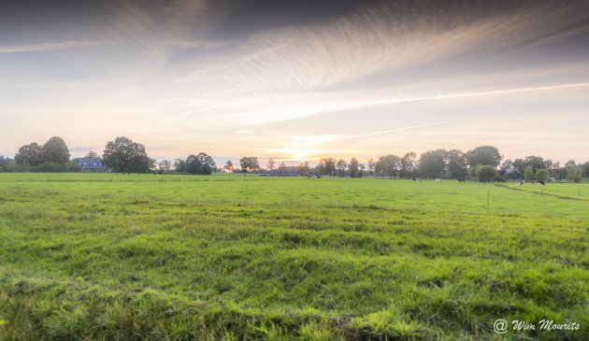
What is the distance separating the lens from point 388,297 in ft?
19.3

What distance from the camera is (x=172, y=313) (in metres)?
5.32

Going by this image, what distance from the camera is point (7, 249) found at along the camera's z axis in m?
9.30

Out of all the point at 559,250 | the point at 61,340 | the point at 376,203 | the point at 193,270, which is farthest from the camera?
the point at 376,203

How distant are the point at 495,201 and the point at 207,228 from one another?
29.1 meters

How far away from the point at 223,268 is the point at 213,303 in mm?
1986

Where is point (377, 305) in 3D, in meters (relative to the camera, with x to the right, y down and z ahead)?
(1.66, 2.73, 5.62)

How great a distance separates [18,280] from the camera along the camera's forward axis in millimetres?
6551

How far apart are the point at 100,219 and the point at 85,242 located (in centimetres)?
432

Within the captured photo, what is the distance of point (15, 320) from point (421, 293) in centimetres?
786

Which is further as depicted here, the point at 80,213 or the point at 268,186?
the point at 268,186

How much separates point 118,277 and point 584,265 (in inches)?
494

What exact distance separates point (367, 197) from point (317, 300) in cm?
2490

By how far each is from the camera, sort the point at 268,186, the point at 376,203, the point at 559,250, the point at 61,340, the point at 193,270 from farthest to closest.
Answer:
the point at 268,186 > the point at 376,203 > the point at 559,250 > the point at 193,270 > the point at 61,340

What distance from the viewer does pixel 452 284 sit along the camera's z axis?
6.21 meters

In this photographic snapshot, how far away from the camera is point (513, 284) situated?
600 centimetres

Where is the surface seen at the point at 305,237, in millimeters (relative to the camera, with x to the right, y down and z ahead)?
(395, 2474, 10258)

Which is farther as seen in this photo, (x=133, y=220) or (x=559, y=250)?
(x=133, y=220)

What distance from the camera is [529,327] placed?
472cm

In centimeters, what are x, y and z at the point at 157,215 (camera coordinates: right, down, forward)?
(-733, 240, 1493)

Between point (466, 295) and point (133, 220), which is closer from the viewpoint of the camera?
point (466, 295)

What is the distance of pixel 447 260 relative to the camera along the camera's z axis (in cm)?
803

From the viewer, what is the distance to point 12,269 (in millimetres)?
7617
